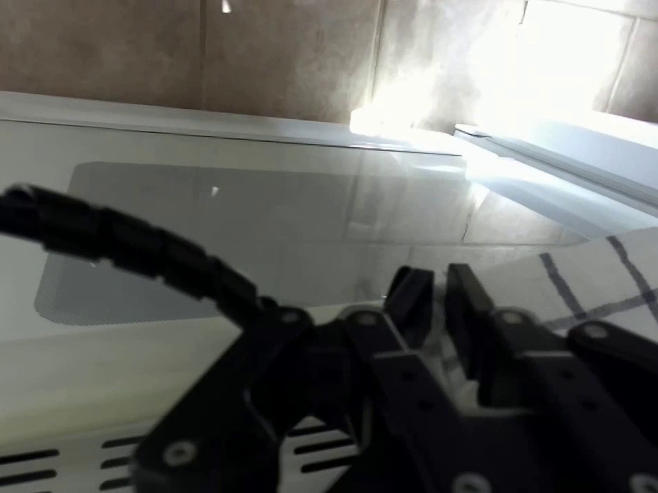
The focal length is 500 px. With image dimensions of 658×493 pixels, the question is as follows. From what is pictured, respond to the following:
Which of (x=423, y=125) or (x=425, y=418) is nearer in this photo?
(x=425, y=418)

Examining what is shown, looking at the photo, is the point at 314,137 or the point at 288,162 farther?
the point at 314,137

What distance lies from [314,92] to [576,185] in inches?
17.94

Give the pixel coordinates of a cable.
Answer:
[142,239]

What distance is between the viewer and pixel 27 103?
0.683 metres

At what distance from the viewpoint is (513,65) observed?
100.7 centimetres

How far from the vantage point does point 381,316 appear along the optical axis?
5.04 inches

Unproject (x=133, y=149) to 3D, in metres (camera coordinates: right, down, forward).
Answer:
(-0.220, -0.109, 0.574)

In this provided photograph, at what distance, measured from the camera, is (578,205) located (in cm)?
60.7

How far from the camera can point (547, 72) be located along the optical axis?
1043 millimetres

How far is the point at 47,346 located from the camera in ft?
0.448

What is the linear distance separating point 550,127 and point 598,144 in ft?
0.316

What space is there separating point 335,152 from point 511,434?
2.010 feet

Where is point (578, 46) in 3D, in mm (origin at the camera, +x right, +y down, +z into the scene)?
(525, -420, 1042)

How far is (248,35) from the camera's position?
804mm

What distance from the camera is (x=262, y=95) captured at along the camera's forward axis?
0.851m

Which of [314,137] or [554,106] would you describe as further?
[554,106]

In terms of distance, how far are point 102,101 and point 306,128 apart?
0.308 meters

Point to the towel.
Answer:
(630,287)
